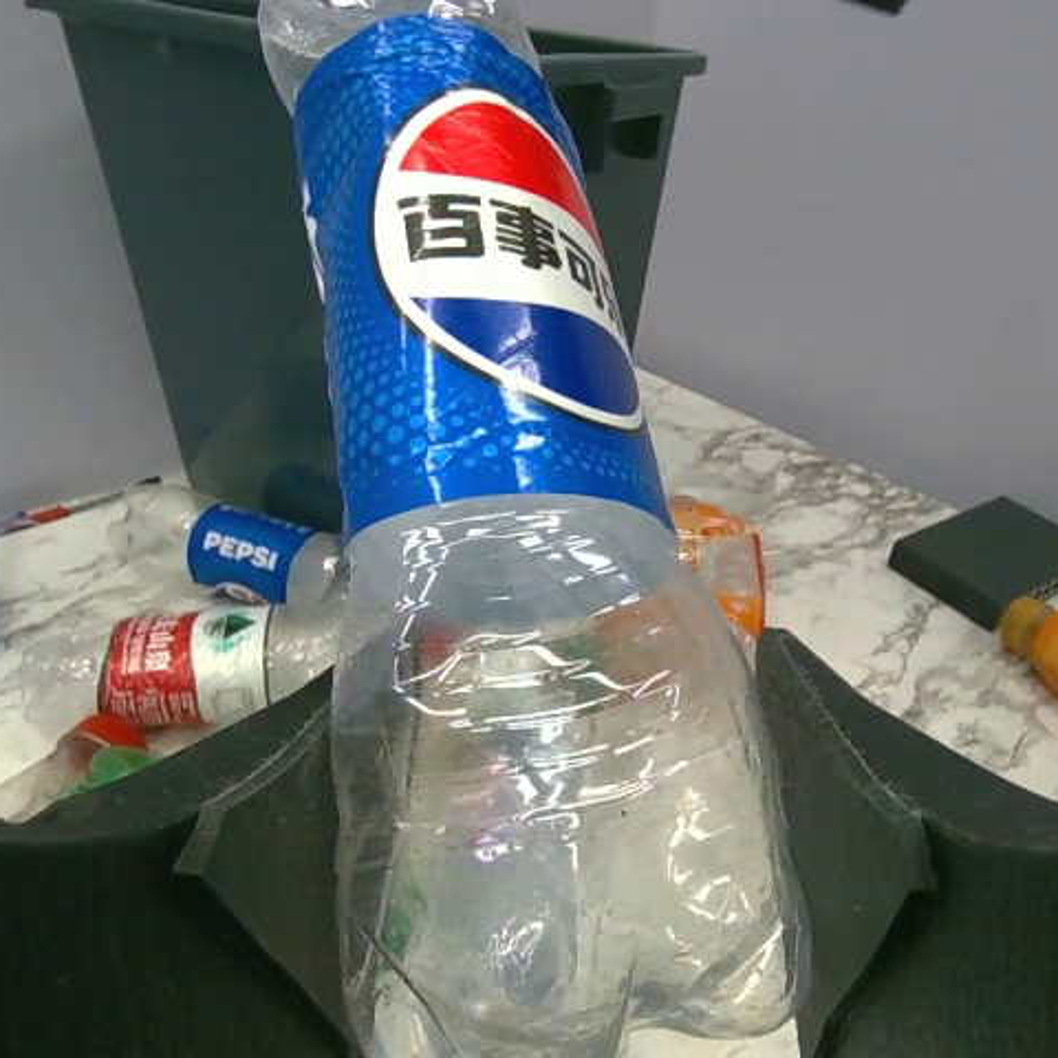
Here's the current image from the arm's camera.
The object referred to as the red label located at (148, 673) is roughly 6 centimetres long.
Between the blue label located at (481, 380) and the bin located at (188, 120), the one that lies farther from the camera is the bin.
